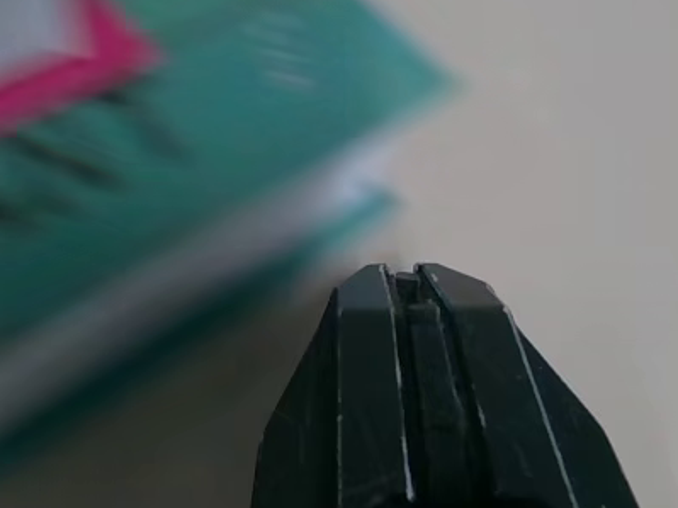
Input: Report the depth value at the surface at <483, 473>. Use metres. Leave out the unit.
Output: 0.059
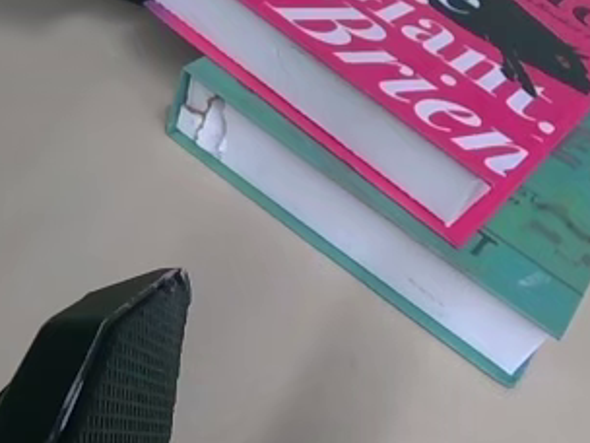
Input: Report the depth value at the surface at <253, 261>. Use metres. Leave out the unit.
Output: 0.273
